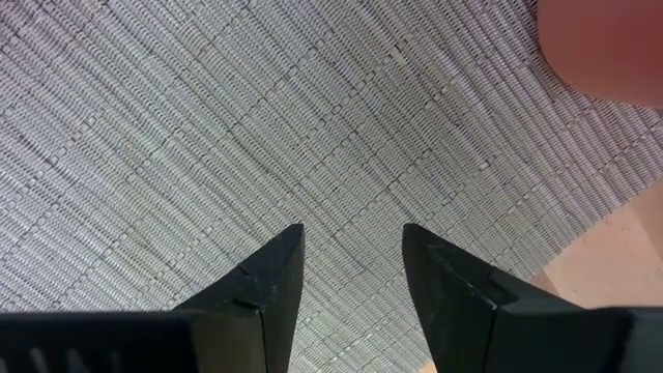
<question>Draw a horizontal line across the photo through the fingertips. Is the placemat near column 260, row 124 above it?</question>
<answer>Yes.</answer>
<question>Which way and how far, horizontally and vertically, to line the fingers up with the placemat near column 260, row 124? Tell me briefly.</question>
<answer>Move the gripper 0.036 metres left and 0.034 metres up.</answer>
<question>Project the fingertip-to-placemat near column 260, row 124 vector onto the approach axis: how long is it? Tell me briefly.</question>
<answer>0.027 metres ahead.</answer>
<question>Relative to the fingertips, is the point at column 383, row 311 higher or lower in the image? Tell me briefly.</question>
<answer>In the image, the point at column 383, row 311 appears lower than the fingertips.</answer>
